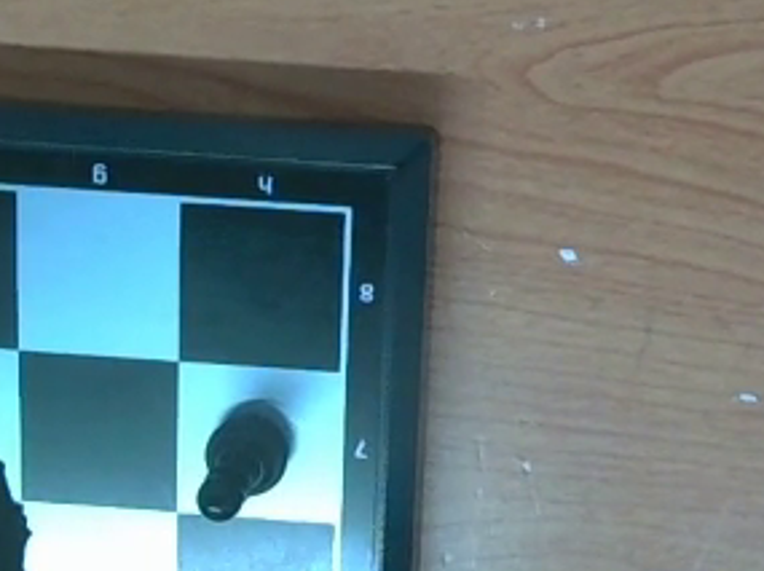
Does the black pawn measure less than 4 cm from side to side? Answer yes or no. yes
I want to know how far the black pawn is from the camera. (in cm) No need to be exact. 20 cm
